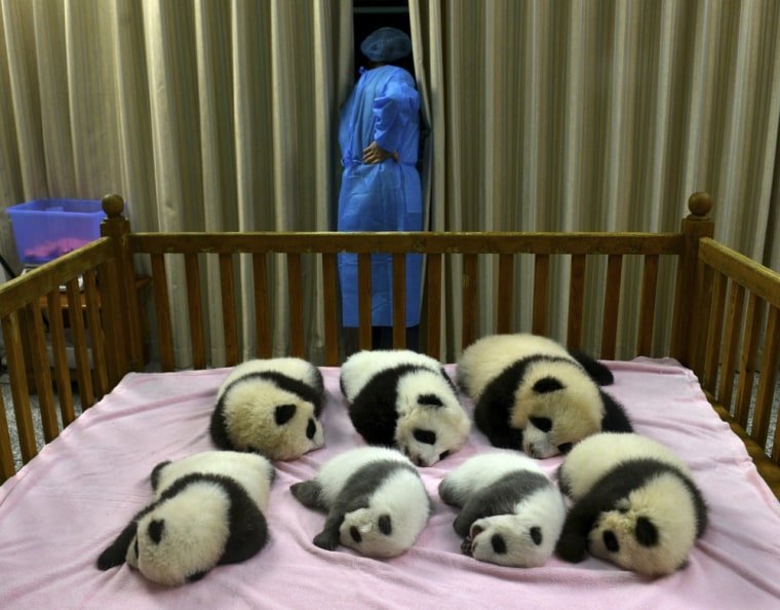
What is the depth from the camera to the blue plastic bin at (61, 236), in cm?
295.7
